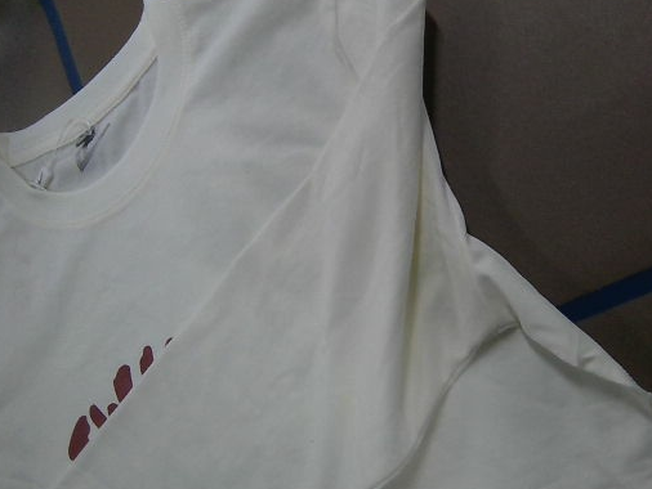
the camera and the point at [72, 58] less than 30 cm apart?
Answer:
No
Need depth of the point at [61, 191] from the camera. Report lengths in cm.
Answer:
Roughly 42.0 cm
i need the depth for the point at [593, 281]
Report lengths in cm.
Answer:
Roughly 26.1 cm
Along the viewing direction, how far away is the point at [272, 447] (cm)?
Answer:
Roughly 32.9 cm
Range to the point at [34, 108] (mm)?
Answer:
Roughly 435 mm
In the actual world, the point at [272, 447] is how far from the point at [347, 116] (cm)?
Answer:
Roughly 18.4 cm
